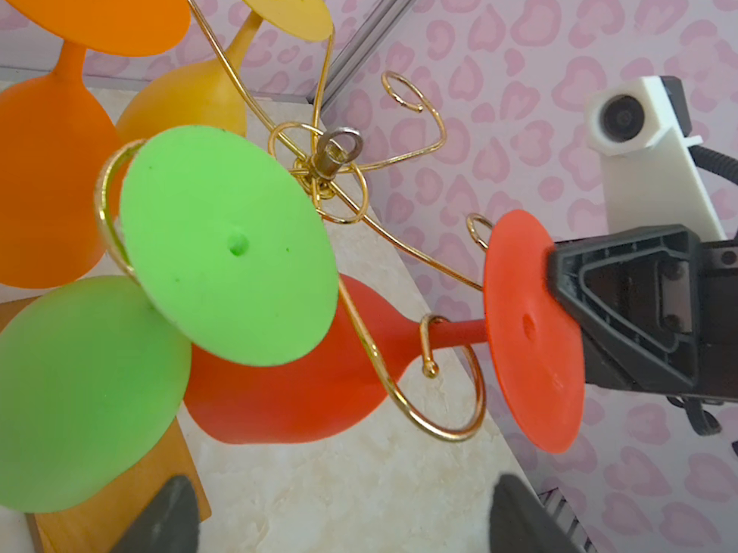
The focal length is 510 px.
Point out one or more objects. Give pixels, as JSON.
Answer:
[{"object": "hanging green glass", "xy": [221, 246]}]

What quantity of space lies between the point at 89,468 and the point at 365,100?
0.805 metres

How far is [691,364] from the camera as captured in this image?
221 millimetres

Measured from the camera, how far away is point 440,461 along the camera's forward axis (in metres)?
0.682

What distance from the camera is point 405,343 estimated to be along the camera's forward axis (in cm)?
20.1

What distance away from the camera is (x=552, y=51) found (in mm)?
714

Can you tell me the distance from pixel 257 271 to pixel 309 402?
85 millimetres

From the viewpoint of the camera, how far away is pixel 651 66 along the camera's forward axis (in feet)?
2.144

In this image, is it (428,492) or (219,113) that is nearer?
(219,113)

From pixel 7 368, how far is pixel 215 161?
0.357 feet

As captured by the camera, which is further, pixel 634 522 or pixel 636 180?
pixel 634 522

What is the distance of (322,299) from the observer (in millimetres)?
166

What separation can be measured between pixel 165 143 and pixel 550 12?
0.717 metres

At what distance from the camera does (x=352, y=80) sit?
0.908m

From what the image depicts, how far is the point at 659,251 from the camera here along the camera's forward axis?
0.224 metres

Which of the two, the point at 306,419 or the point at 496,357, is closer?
the point at 496,357

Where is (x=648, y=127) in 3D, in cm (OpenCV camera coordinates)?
(13.0, -6.6, 24.1)

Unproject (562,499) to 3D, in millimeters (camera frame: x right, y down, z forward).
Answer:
(286, 307, 824)
